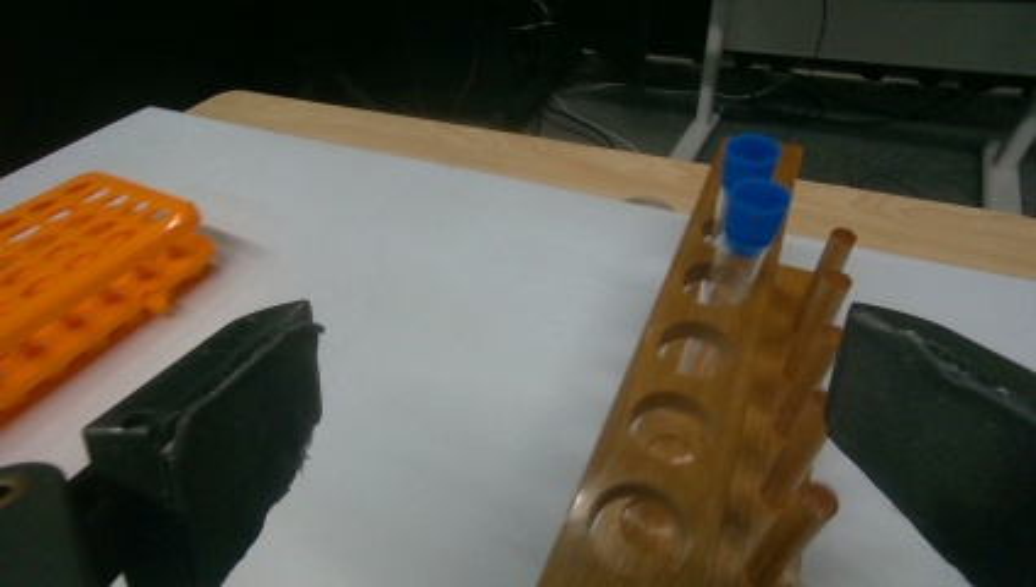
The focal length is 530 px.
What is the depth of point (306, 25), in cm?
144.5
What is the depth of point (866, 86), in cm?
177.3
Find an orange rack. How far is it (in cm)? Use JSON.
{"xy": [106, 250], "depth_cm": 29.8}
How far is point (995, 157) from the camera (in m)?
1.332
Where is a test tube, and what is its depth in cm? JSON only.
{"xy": [761, 199], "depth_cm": 15.3}
